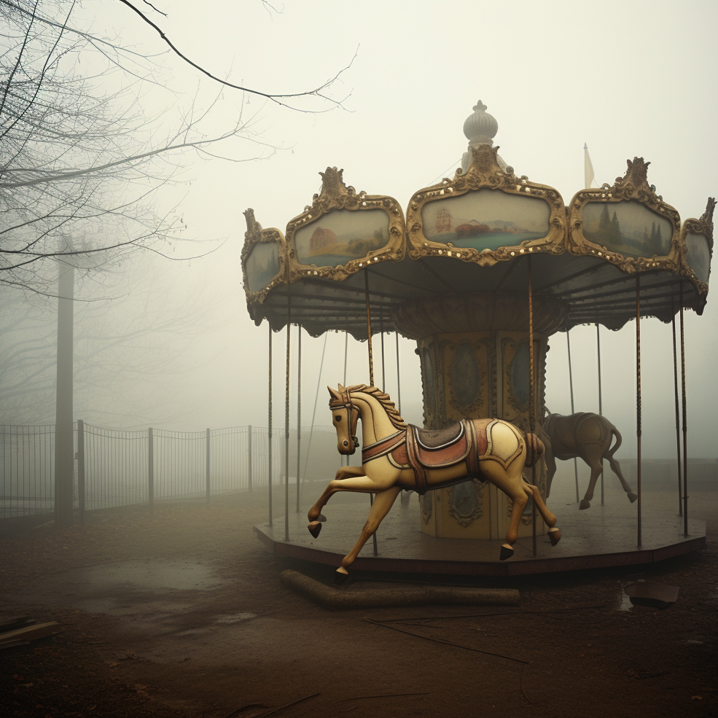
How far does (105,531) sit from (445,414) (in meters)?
9.31

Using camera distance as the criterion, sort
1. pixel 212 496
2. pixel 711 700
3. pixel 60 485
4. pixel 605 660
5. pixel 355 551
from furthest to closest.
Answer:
pixel 212 496, pixel 60 485, pixel 355 551, pixel 605 660, pixel 711 700

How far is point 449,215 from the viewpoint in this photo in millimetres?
7654

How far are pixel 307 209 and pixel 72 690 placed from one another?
19.7 feet

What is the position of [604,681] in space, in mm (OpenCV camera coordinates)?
(1952, 2565, 4938)

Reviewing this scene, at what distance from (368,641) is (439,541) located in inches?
130

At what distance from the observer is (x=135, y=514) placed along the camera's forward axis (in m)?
17.4

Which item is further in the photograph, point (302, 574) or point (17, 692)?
point (302, 574)

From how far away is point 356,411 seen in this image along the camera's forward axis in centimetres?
764

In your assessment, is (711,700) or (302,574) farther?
(302,574)

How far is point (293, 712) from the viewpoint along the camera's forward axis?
448cm

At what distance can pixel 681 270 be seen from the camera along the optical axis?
334 inches

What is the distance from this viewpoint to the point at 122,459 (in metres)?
18.9

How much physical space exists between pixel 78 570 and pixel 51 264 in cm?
1266

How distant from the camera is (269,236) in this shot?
900 cm

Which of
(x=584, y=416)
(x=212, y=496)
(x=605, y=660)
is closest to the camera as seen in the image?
(x=605, y=660)

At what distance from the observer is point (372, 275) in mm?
9496

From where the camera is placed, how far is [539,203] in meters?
7.62

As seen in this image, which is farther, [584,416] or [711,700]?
[584,416]

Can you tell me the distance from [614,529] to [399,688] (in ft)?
19.6

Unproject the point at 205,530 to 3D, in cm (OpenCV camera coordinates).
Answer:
(-357, 398, 1445)

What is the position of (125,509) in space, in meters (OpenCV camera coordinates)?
(-6.60, 4.27, 17.61)

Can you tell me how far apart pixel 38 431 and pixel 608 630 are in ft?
50.3
